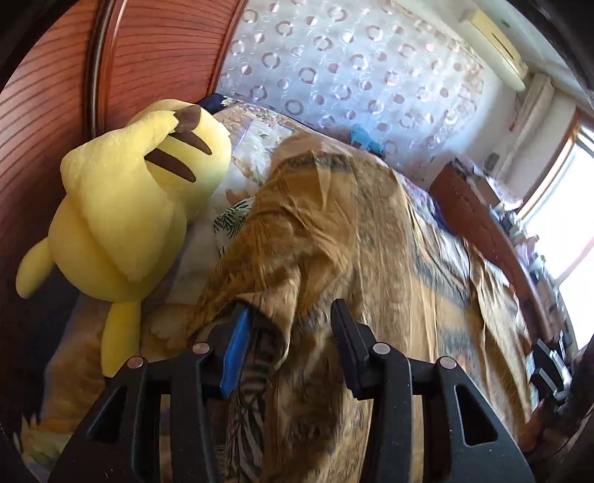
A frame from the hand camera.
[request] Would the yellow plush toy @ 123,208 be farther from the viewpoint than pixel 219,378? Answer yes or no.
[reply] yes
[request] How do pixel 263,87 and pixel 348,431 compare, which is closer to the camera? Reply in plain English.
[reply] Should be pixel 348,431.
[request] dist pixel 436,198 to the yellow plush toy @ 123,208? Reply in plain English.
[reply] roughly 237.5cm
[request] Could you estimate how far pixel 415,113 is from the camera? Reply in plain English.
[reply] 150.2cm, roughly.
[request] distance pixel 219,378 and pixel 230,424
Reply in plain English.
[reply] 6.6cm
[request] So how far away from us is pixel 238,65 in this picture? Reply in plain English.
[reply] I'd say 137.7cm.
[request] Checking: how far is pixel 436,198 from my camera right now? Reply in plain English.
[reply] I'd say 188.7cm.
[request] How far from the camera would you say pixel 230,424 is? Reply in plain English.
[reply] 10.0cm or so.
